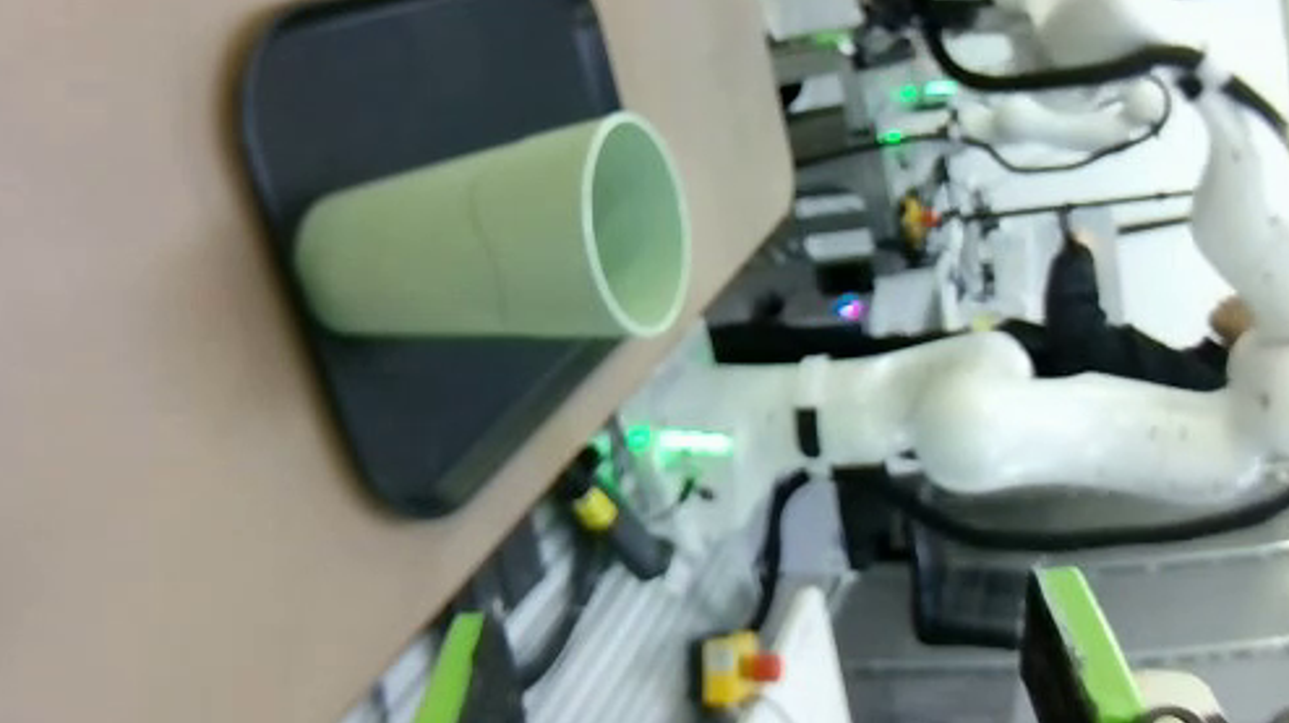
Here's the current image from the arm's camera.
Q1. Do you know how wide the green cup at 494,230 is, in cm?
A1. 7.5 cm

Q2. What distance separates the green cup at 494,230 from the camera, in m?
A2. 0.343 m

